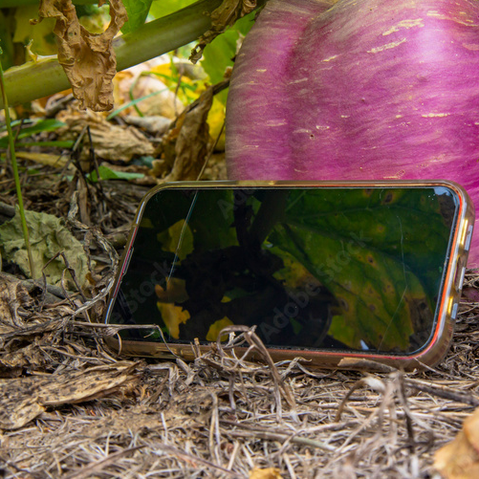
The smartphone at pixel (297, 270) — how long is it?
[1] 32.0 centimeters
[2] 68.6 centimeters
[3] 14.9 centimeters
Answer: 3
how wide would u say the smartphone at pixel (297, 270) is
[1] 7.3 centimeters
[2] 14.5 centimeters
Answer: 1
Find the depth of the purple turnip at pixel (445, 108).
[1] 14.7 centimeters
[2] 8.7 centimeters
[3] 24.7 centimeters
[4] 41.5 centimeters
Answer: 4
Along the viewing direction, how far away is the smartphone at pixel (297, 270)?
[1] 39.6 centimeters
[2] 12.2 centimeters
[3] 22.0 centimeters
[4] 71.2 centimeters
Answer: 1
